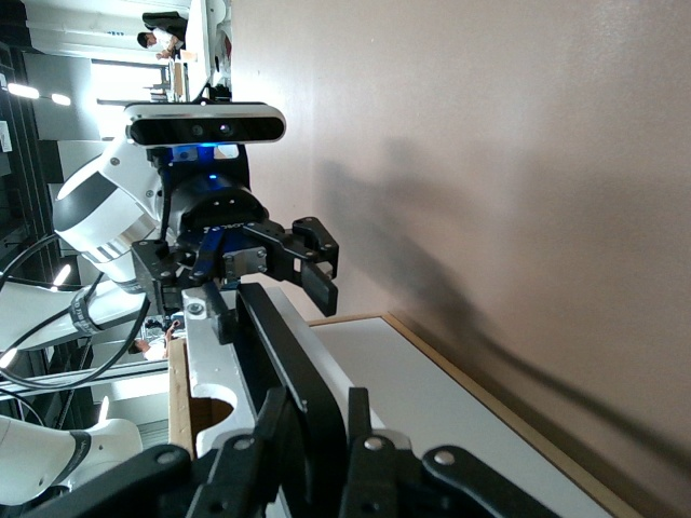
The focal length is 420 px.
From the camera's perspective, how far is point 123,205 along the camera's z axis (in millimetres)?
396

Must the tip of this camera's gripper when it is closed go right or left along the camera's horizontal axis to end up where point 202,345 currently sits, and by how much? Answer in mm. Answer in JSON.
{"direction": "left", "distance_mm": 74}

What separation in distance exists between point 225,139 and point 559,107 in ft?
0.697

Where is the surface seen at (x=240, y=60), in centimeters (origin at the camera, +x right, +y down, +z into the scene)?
(-28.8, -53.3, 110.7)

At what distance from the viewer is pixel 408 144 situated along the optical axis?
0.366 m

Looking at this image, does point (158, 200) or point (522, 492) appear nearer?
point (522, 492)

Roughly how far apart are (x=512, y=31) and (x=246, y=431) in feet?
0.848

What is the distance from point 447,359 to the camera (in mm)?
341

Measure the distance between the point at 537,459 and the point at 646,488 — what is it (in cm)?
5.1

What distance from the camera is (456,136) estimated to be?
30.4cm

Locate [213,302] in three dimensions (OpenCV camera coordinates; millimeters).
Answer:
(-79, 25, 244)

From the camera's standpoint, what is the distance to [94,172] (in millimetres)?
391

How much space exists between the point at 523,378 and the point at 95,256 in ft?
1.347

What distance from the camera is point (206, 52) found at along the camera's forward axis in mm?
2235

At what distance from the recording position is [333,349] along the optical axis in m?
0.360

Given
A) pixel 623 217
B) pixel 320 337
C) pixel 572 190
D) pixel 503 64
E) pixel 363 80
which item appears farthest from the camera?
pixel 363 80

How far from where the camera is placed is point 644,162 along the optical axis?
18.4 cm

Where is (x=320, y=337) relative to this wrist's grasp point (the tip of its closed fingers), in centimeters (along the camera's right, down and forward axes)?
(-1.5, 1.0, 21.9)

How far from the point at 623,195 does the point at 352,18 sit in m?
0.366

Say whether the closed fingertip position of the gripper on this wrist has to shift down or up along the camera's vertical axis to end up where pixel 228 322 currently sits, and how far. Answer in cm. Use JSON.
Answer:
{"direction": "up", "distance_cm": 2.5}

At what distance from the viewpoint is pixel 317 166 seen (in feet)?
1.967

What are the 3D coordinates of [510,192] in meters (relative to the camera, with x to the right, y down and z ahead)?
(0.101, -0.043, 0.260)

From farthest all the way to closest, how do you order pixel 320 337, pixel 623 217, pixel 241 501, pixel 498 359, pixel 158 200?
1. pixel 320 337
2. pixel 158 200
3. pixel 498 359
4. pixel 623 217
5. pixel 241 501

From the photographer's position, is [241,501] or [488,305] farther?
[488,305]

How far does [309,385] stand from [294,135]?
0.598 meters

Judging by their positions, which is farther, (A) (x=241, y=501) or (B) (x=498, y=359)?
(B) (x=498, y=359)

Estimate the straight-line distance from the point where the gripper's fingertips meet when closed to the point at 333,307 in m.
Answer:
0.094
